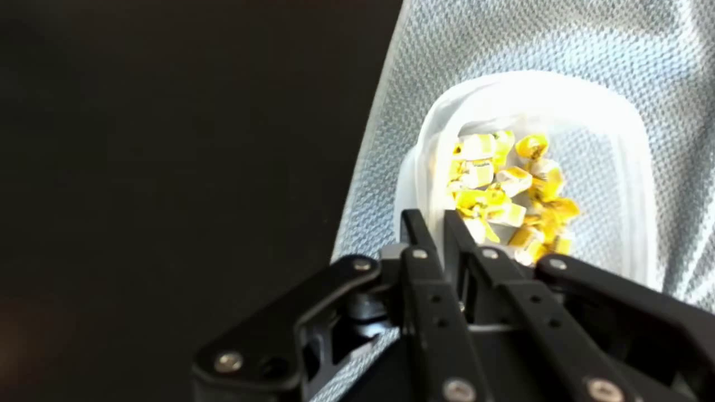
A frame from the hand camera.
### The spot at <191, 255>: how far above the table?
0.00 meters.

